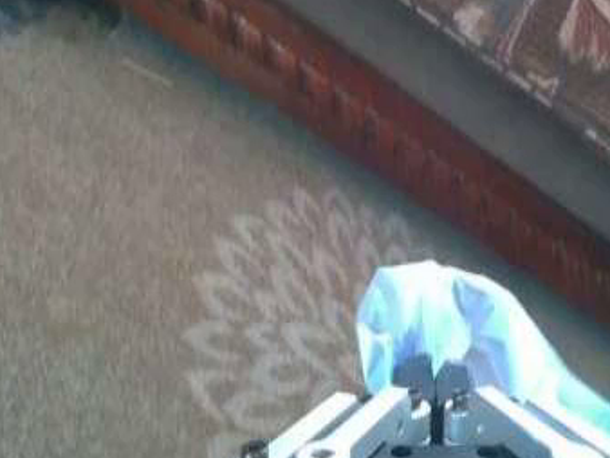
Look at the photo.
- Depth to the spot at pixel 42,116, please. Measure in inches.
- 24.2 inches
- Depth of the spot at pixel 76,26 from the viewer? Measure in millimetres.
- 708 millimetres
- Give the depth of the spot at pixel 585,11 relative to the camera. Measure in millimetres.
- 481 millimetres
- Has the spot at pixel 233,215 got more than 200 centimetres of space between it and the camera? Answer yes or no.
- No
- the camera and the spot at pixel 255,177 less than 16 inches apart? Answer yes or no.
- No
